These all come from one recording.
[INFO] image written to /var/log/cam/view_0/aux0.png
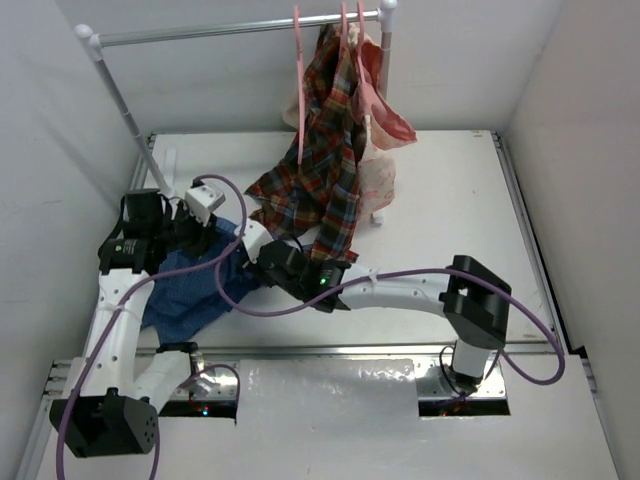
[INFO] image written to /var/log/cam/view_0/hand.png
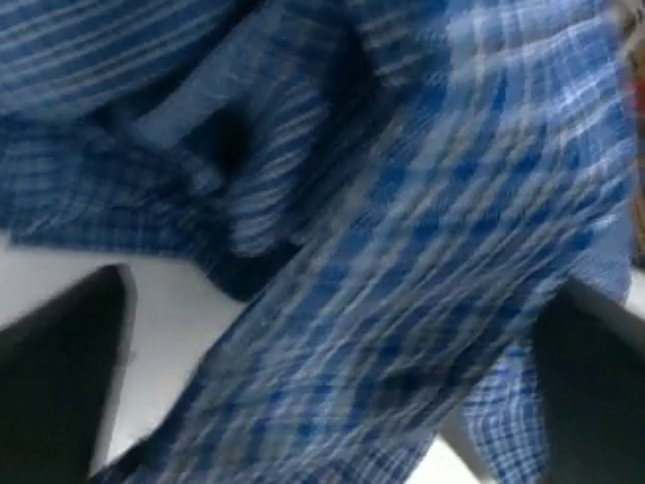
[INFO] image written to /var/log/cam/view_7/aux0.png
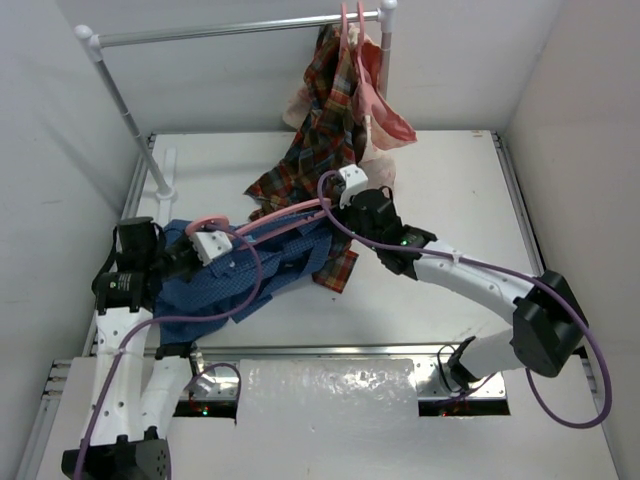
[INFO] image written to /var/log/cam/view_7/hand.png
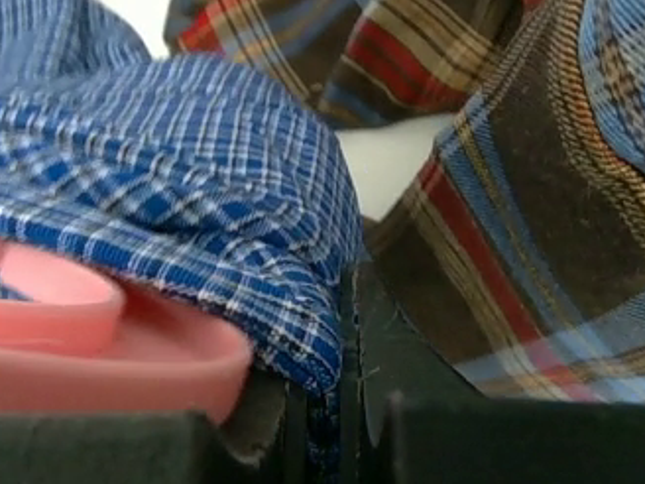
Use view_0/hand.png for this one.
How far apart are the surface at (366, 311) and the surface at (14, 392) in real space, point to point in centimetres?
4.9 centimeters
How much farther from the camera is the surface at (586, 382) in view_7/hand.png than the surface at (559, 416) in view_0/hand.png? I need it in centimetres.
5.2 centimeters
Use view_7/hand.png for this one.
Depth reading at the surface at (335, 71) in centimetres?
33.2 centimeters
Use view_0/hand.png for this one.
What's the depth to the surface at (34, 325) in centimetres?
11.3 centimeters
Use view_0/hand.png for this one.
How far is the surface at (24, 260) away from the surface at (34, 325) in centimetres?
20.6 centimeters
